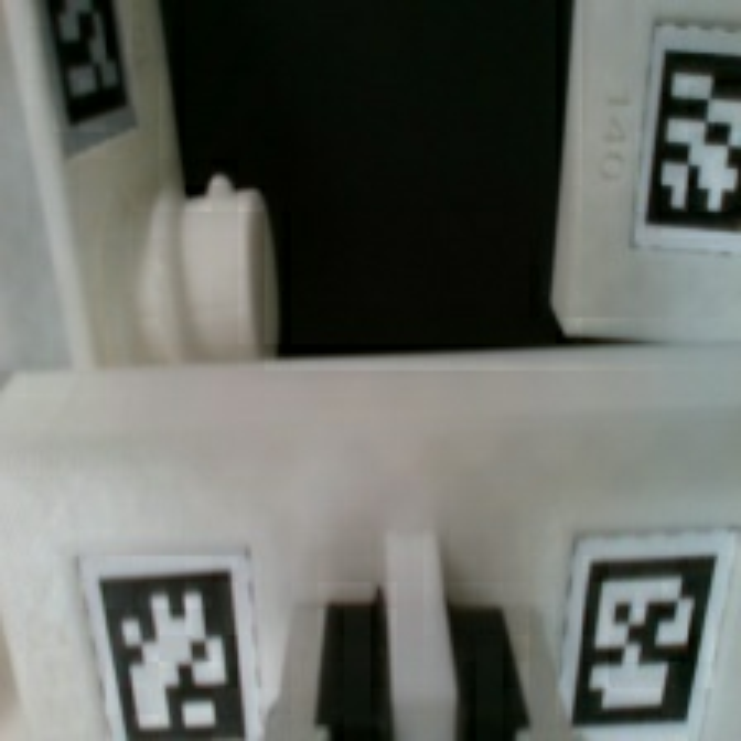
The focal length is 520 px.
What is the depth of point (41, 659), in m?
0.07
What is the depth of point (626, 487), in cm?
7.2
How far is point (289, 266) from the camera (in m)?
0.13
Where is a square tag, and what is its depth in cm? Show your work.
Pixel: (173, 636)
Edges: (97, 648), (256, 648)
Apparent size = 256 − 97 = 159 px
Real size ≈ 2.2 cm
Distance from the camera = focal length × real size ÷ apparent size = 520 × 2.2 ÷ 159 = 7.2 cm
